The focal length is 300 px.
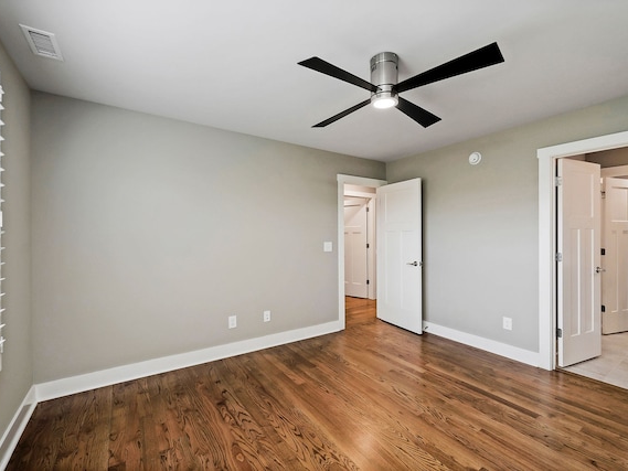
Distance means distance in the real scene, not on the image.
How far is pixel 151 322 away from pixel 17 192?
4.63 ft

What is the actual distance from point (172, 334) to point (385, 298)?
9.23 ft

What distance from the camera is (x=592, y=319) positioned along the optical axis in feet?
9.78

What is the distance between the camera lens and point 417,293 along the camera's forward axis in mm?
3815

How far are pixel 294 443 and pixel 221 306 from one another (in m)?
1.63

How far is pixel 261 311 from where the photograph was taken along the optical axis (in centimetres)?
338

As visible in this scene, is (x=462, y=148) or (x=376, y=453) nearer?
(x=376, y=453)

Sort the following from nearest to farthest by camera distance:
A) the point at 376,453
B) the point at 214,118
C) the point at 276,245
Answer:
the point at 376,453 → the point at 214,118 → the point at 276,245

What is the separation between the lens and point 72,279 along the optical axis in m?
2.43

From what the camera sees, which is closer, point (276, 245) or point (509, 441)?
point (509, 441)

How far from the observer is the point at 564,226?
2.79 metres

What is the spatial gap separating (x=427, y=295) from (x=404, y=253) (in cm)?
63

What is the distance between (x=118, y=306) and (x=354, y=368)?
222 centimetres

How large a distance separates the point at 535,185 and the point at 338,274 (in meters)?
2.40

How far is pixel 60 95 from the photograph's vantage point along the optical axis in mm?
2394

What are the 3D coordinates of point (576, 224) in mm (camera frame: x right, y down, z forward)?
(2586, -110, 2870)

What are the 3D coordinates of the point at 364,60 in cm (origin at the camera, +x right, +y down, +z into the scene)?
(33, -112, 189)

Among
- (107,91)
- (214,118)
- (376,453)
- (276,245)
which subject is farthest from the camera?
(276,245)

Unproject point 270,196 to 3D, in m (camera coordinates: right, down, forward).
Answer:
(-0.50, -0.45, 3.46)

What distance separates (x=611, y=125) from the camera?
2435 mm

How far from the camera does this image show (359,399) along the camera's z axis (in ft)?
7.63

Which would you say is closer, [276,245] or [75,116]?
[75,116]

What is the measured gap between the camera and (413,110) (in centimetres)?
202
